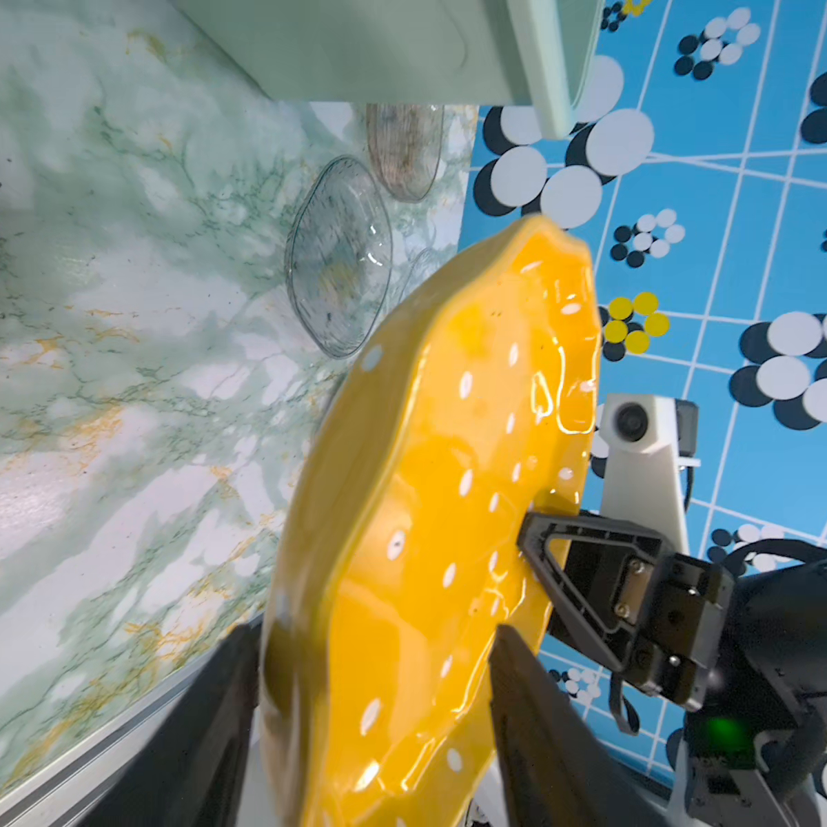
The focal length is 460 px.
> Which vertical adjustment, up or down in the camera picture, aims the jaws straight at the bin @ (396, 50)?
up
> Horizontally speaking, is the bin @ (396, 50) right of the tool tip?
Yes.
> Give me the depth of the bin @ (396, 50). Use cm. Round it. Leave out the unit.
23
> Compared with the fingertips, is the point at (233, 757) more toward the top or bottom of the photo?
Bottom.
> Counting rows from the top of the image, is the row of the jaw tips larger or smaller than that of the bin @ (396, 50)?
Larger.
